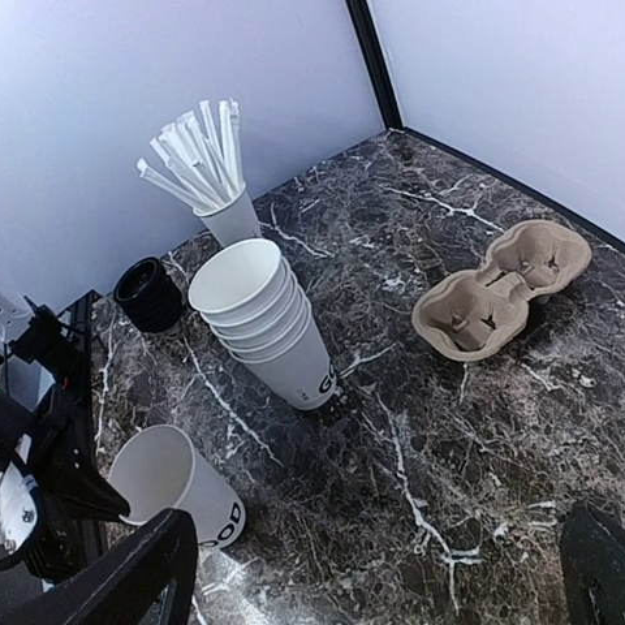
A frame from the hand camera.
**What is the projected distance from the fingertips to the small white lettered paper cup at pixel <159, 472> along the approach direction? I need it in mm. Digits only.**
188

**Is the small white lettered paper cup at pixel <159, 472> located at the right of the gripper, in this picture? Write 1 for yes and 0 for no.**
0

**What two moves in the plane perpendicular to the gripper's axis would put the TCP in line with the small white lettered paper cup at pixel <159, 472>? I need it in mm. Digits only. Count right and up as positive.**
[-192, -186]

